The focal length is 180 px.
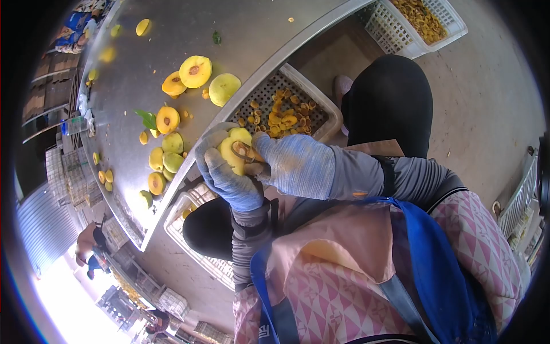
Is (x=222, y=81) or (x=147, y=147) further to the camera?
(x=147, y=147)

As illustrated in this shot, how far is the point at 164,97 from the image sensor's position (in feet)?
1.15

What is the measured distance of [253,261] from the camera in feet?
0.81

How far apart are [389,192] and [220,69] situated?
38.9 centimetres

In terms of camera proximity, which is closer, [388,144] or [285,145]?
[285,145]

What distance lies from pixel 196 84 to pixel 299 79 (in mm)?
246

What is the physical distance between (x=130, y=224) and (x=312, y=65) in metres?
1.12

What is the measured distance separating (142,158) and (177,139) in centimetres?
22.2

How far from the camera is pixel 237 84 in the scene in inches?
11.36

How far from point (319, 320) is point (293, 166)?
0.18 meters

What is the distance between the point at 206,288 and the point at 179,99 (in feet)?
5.78

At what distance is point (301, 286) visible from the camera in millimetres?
199

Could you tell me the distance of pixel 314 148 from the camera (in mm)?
227

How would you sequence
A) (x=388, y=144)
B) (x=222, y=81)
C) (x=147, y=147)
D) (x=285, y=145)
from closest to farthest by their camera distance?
(x=285, y=145), (x=388, y=144), (x=222, y=81), (x=147, y=147)

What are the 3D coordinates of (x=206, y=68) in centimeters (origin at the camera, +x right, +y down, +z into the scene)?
(-15.2, -21.6, 27.7)

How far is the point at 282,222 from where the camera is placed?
409 millimetres

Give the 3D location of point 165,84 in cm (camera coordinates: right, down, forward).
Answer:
(-26.4, -20.7, 28.9)

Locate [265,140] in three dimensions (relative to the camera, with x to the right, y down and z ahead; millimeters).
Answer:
(-22, -44, 214)

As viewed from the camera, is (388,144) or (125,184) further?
(125,184)

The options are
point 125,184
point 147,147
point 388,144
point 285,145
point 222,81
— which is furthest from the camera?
point 125,184

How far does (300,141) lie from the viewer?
22.6 cm

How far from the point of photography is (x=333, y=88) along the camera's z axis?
61.2 centimetres

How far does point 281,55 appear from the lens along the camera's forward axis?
0.23m
